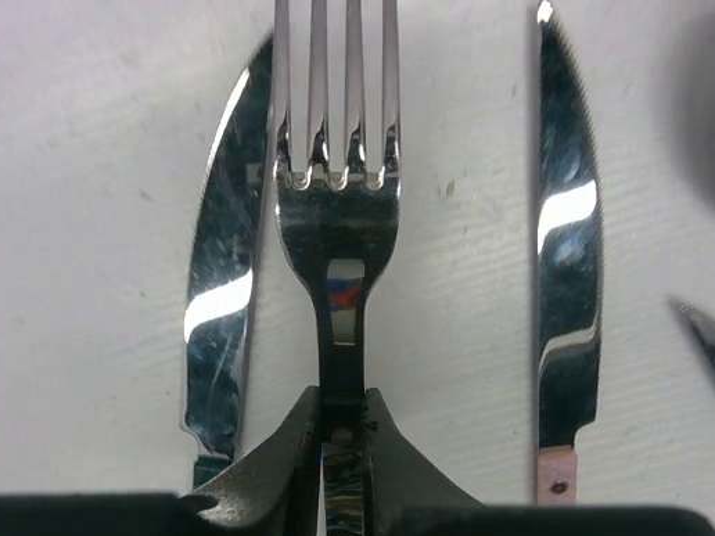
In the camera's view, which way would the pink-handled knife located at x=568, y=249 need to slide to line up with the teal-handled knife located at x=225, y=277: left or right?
left
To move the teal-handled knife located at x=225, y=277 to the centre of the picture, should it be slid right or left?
right
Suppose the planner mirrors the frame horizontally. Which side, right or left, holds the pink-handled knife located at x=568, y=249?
left
